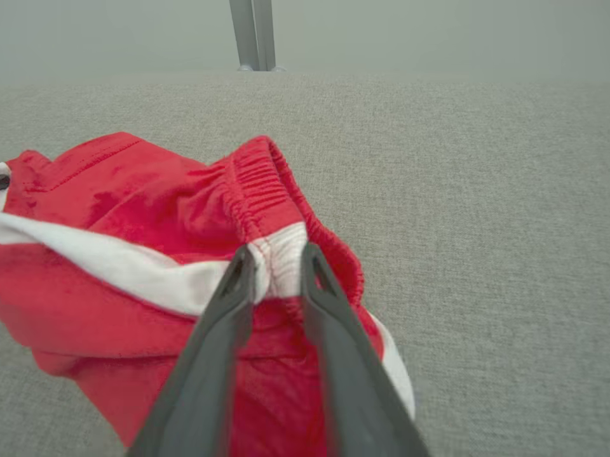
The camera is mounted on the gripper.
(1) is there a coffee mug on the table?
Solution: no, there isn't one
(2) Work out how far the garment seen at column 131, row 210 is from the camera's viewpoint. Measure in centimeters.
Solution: About 13.3 cm
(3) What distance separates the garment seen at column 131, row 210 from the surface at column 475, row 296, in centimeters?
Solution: About 16.7 cm
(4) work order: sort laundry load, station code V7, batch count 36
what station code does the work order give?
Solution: V7
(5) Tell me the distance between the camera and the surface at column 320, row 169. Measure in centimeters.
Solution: About 21.7 cm
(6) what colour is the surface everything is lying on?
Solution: grey
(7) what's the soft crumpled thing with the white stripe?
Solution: it looks like a piece of clothing.
